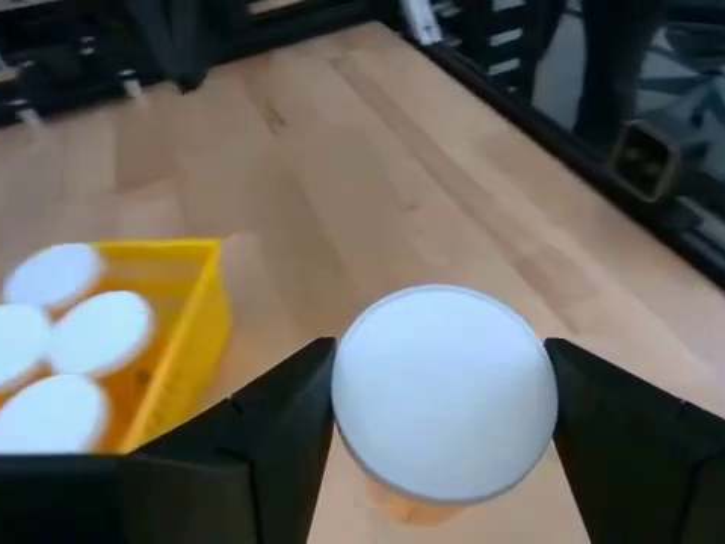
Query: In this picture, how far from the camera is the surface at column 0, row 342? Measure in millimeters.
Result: 217
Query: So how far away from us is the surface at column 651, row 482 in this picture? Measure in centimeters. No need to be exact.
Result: 6
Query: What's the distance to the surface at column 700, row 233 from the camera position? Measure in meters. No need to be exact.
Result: 0.29
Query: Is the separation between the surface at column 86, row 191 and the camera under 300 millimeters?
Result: No
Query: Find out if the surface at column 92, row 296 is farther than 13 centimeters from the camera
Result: Yes
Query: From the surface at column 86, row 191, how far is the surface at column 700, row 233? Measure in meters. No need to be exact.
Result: 0.47
